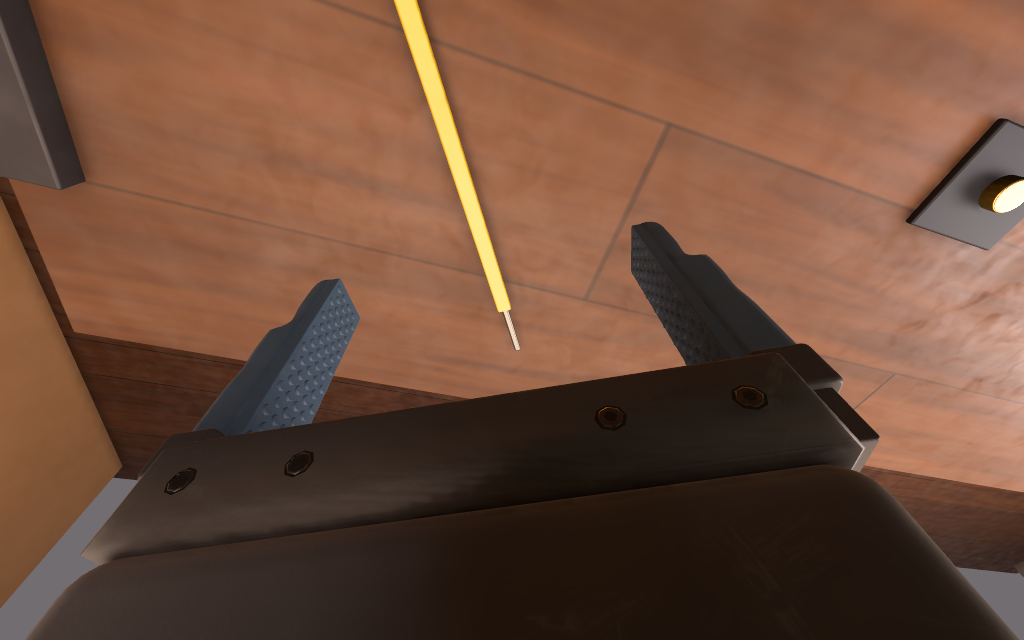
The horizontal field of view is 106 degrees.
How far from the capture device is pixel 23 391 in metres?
1.156

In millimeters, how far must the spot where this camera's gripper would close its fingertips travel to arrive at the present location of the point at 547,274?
187

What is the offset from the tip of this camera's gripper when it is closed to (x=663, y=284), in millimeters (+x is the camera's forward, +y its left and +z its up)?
(-34, -55, -7)

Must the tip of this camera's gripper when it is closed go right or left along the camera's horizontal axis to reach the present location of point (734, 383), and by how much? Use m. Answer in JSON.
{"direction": "right", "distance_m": 0.044}

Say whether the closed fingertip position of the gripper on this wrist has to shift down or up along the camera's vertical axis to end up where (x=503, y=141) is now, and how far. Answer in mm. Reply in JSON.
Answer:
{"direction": "up", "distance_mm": 106}

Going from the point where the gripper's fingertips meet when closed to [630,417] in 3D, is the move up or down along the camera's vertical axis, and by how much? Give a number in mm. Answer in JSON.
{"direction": "down", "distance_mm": 33}

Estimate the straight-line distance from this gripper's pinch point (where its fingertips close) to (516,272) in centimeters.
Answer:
18.1

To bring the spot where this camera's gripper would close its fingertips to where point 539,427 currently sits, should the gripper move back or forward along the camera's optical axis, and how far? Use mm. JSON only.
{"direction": "back", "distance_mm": 91}

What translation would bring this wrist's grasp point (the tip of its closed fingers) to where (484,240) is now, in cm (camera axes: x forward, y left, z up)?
(15.2, 1.2, 4.4)

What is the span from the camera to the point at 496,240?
12.29 inches

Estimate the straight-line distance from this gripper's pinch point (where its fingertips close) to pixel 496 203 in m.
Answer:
0.160

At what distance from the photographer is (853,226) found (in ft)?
1.050

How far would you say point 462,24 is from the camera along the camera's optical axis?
0.758 feet

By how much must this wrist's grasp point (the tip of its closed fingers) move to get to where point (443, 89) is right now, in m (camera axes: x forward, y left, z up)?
(0.093, 0.034, 0.127)

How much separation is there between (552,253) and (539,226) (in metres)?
0.026

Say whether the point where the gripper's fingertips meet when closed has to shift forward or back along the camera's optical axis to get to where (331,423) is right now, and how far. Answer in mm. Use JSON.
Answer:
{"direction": "back", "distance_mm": 82}

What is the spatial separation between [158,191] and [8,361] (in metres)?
1.440

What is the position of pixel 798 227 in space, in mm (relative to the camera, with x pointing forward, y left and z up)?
(318, -234, 76)

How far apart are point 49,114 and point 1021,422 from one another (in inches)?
39.02

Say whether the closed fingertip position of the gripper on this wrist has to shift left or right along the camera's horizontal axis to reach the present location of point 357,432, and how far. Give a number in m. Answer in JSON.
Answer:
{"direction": "left", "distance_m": 0.017}
